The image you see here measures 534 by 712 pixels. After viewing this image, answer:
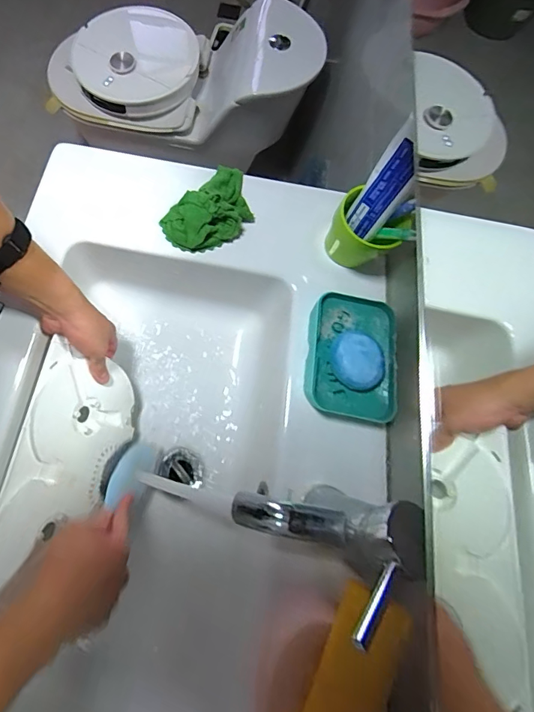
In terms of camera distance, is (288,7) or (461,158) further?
(461,158)

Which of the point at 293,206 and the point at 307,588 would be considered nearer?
the point at 307,588

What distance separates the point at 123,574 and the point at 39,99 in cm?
179.5

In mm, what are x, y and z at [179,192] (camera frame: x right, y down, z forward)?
(-122, -230, 557)

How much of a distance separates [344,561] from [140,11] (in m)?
2.22

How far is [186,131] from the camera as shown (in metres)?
0.97

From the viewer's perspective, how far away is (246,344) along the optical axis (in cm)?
67.0

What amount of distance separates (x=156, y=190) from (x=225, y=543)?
0.46 metres

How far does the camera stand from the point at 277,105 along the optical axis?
94.8 cm

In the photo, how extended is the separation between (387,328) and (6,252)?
431 millimetres

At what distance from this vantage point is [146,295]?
0.63m

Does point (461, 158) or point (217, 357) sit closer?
point (217, 357)

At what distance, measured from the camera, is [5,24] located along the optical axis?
1.30m

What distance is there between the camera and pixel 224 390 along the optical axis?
0.67m

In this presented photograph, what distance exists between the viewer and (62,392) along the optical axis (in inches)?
20.47

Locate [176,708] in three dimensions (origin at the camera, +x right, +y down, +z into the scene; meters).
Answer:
(-0.110, 0.352, 0.577)

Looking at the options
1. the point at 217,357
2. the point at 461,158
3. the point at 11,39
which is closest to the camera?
the point at 217,357

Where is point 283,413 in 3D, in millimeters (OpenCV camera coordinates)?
(14, 64, 674)

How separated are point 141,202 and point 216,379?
280 millimetres

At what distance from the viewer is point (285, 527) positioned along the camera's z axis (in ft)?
1.42

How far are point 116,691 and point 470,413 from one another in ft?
1.61

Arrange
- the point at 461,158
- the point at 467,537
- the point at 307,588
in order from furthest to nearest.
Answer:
the point at 461,158 > the point at 467,537 > the point at 307,588

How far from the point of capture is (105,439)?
0.57 metres
